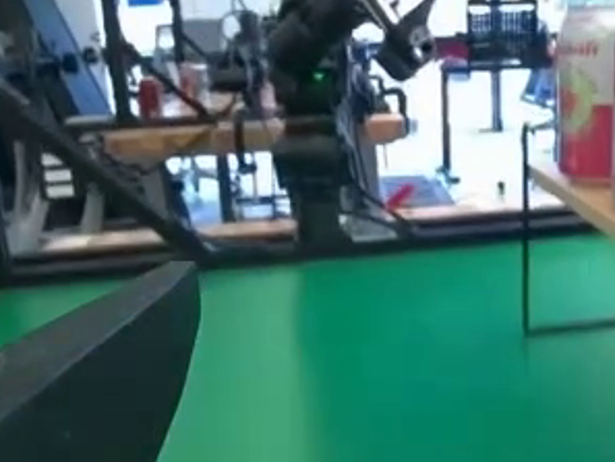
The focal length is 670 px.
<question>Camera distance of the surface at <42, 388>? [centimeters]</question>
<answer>Its depth is about 7.2 centimeters.</answer>
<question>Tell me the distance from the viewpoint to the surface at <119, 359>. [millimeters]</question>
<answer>The surface at <119, 359> sits about 86 millimeters away.</answer>
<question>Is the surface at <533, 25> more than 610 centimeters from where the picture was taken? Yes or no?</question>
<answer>no</answer>
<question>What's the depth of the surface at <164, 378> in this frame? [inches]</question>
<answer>It's about 3.9 inches away.</answer>
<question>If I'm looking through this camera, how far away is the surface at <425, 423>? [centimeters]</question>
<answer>51.2 centimeters from the camera.</answer>
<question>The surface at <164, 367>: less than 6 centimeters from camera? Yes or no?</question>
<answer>no</answer>
